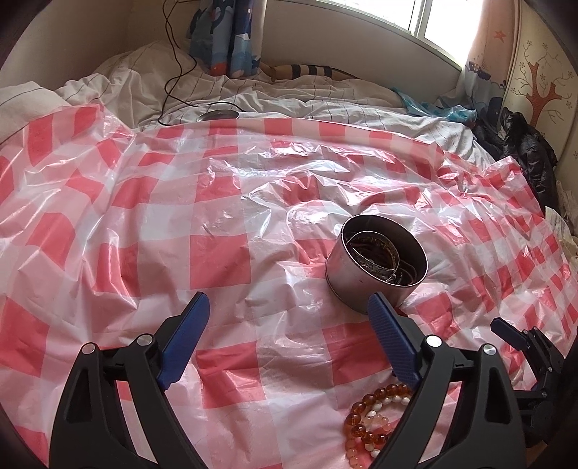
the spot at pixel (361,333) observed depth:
6.8 inches
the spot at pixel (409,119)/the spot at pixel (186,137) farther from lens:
the spot at pixel (409,119)
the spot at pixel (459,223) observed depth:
11.9 inches
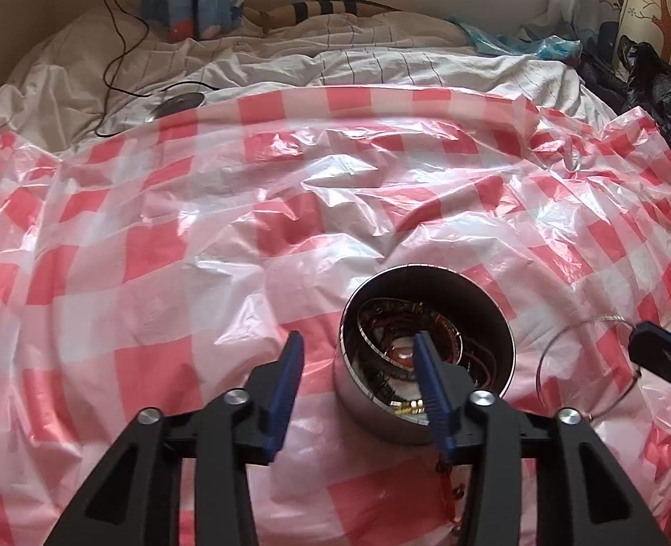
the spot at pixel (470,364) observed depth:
6.7 inches
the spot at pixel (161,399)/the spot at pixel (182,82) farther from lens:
the spot at pixel (182,82)
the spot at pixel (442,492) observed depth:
5.1 inches
